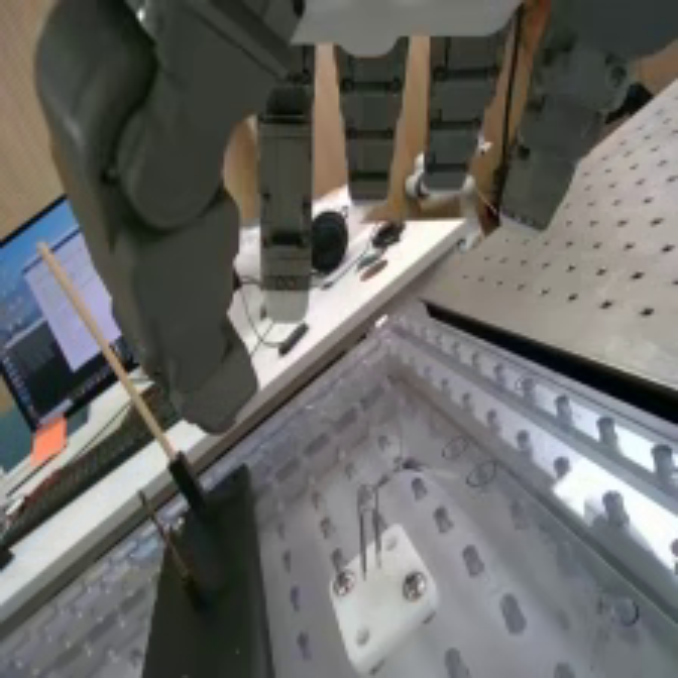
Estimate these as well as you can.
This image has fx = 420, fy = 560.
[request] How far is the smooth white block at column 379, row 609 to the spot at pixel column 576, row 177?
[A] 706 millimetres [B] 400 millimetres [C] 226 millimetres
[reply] [B]
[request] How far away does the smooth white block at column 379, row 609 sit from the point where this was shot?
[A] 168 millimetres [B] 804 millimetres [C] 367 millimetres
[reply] [A]
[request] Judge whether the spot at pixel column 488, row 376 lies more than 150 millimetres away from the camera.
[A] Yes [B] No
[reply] [A]
